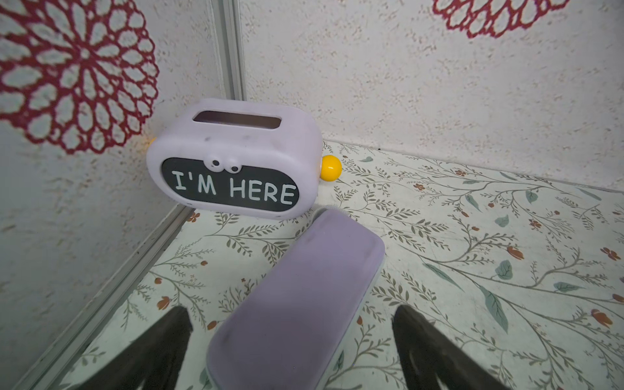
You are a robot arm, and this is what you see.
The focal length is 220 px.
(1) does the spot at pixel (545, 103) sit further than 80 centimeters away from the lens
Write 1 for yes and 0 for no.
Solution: 0
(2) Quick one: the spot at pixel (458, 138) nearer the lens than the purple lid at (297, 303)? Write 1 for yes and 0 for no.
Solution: 0
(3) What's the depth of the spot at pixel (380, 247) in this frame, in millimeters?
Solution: About 201 millimeters.
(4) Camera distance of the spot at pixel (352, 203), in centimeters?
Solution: The spot at pixel (352, 203) sits about 29.3 centimeters away.
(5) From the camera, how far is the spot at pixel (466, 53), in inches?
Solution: Maybe 12.3 inches.
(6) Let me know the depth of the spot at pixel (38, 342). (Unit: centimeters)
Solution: The depth is 20.1 centimeters.
